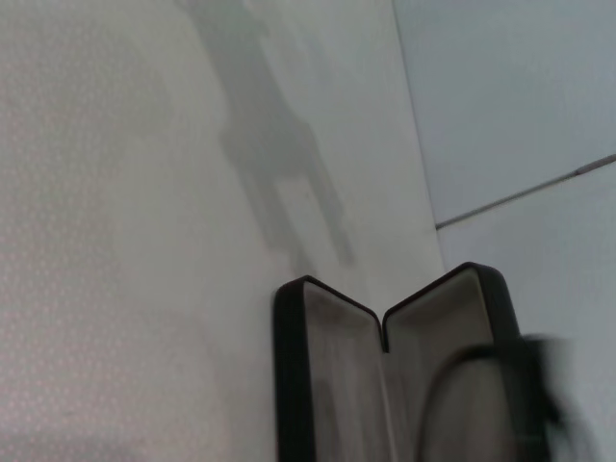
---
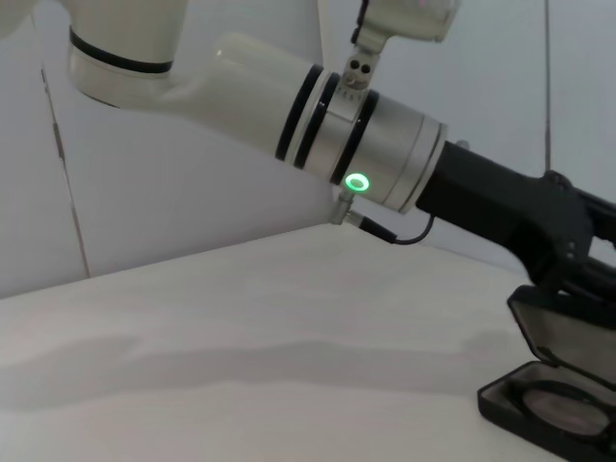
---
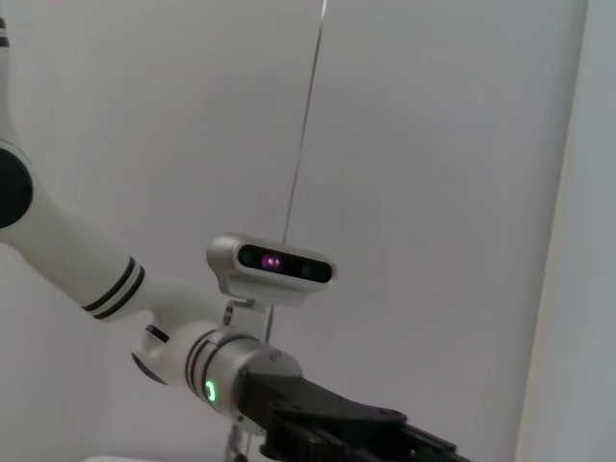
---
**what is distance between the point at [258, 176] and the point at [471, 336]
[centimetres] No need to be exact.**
~37 centimeters.

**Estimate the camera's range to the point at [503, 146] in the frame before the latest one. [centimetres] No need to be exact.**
~63 centimeters.

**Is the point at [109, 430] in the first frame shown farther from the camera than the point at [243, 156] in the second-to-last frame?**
No.

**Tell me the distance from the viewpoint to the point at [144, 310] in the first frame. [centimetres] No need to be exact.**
~19 centimeters.

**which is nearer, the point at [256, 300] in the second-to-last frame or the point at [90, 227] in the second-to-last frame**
The point at [256, 300] in the second-to-last frame.

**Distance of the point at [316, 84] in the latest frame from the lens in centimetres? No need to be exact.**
~77 centimeters.

